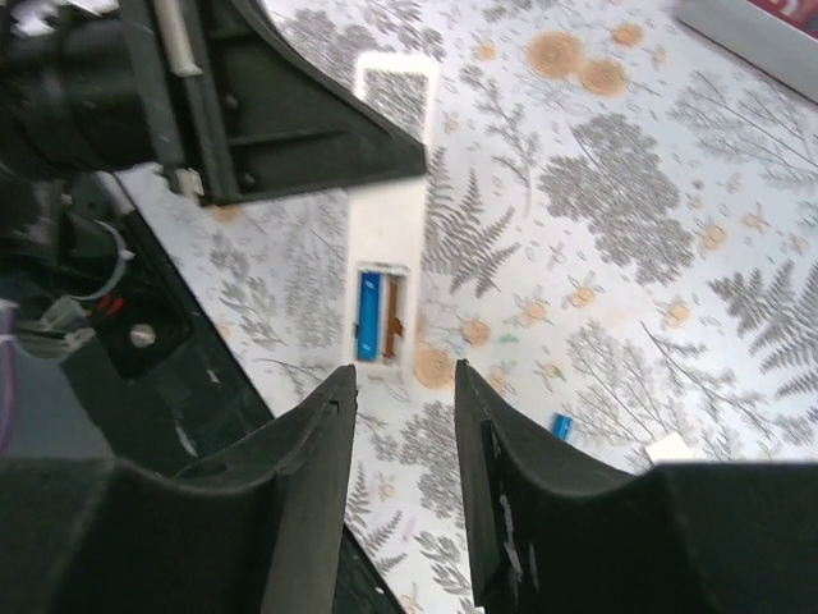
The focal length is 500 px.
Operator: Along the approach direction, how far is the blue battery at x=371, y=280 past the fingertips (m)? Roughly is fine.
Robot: 0.08 meters.
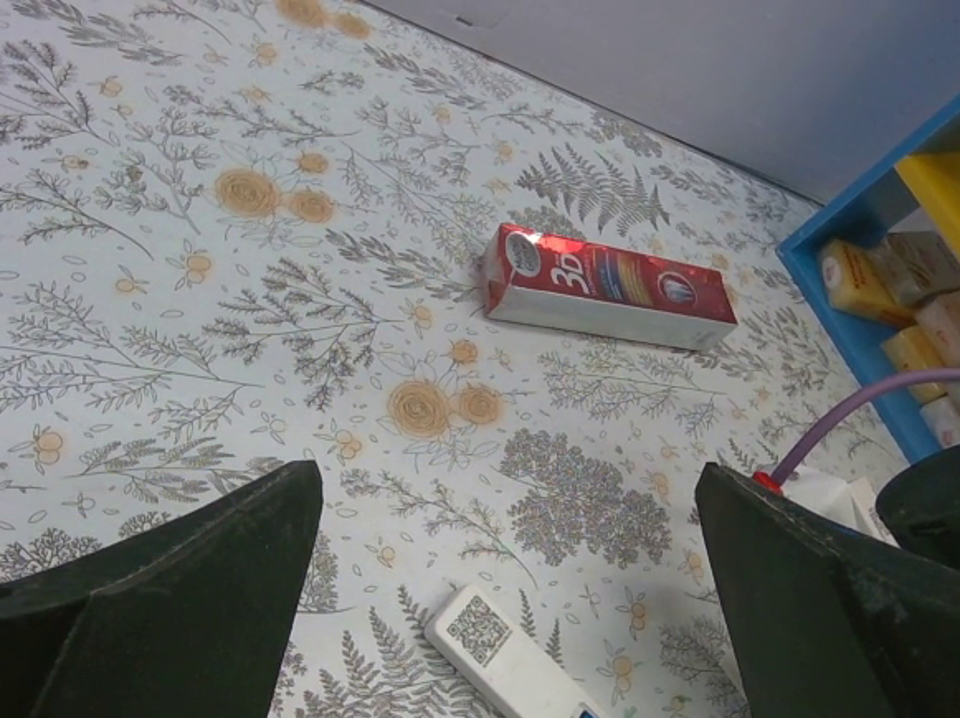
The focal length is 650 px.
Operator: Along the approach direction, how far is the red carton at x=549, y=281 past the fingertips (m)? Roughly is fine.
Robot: 0.27 meters.
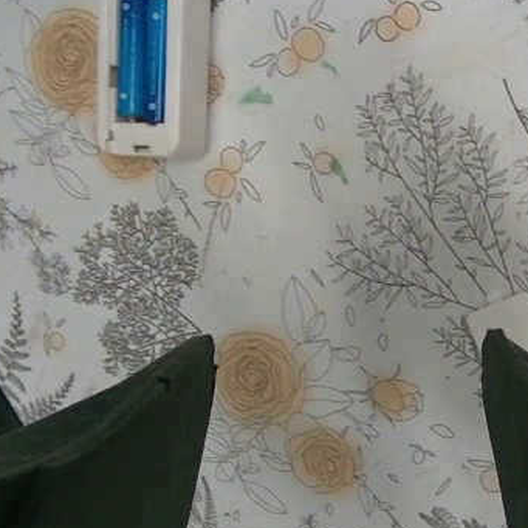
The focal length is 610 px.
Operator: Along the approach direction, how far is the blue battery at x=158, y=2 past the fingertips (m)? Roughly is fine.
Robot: 0.12 meters.
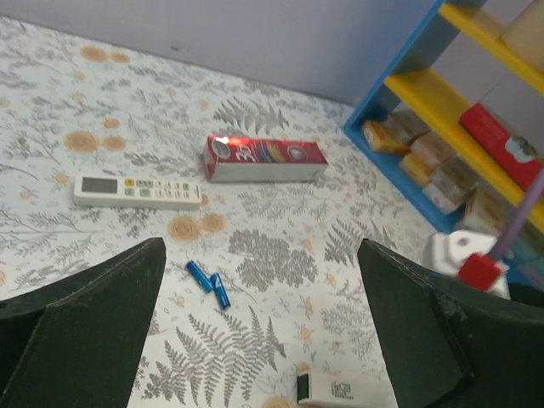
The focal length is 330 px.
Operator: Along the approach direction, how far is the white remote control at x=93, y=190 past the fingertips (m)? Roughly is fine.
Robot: 0.18 meters.
